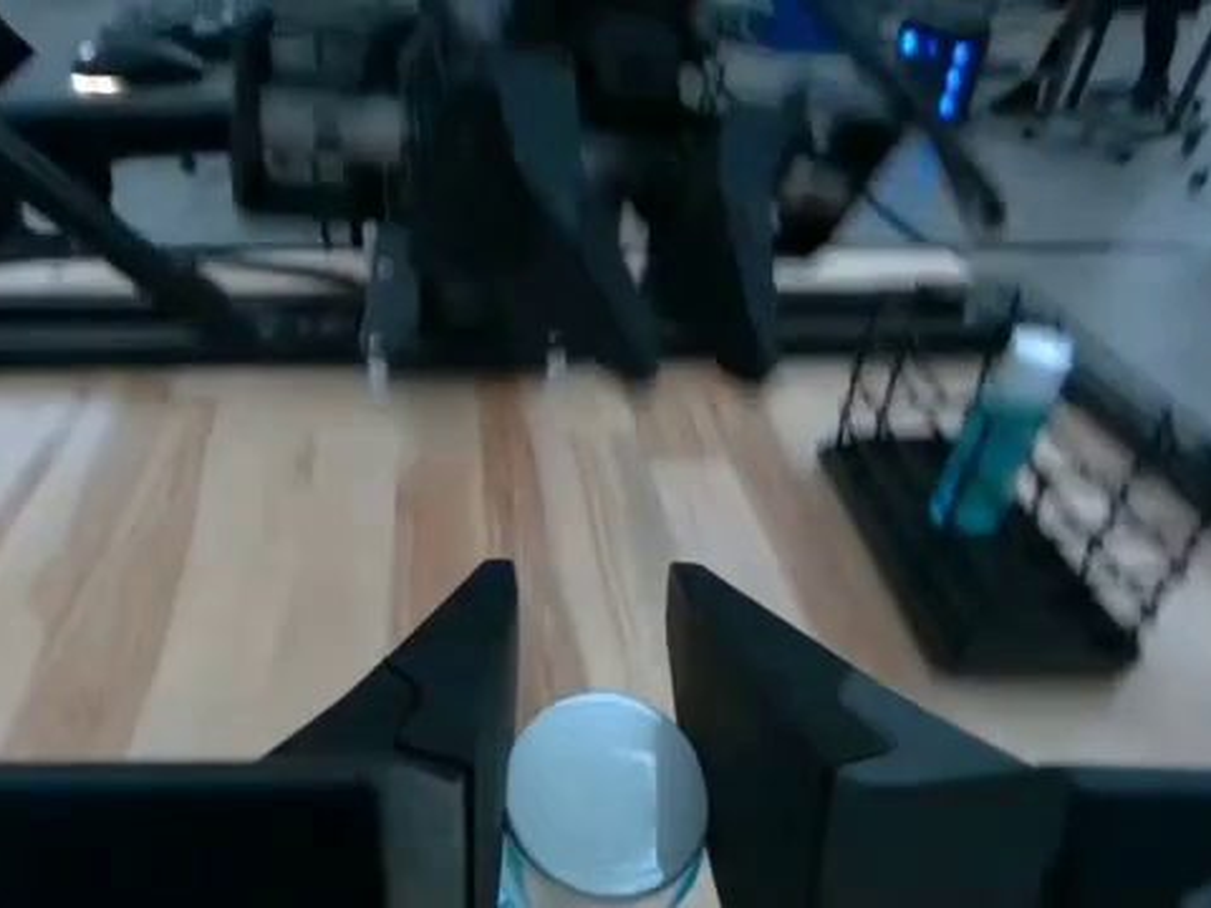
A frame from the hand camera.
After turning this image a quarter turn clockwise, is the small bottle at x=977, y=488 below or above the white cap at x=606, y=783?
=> below
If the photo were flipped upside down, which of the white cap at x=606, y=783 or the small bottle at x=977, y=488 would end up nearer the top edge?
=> the white cap
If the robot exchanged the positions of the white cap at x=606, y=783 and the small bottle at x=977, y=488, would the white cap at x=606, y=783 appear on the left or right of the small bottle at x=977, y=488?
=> right
